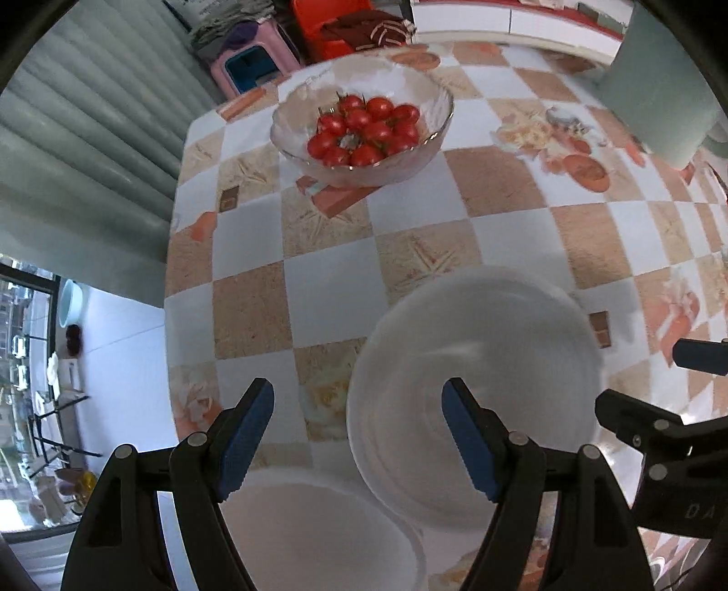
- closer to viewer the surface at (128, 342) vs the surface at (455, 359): surface at (455, 359)
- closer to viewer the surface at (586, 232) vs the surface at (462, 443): surface at (462, 443)
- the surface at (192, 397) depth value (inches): 7.6
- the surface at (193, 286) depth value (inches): 8.3
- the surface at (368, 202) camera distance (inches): 7.6
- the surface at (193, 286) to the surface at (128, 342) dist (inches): 47.1
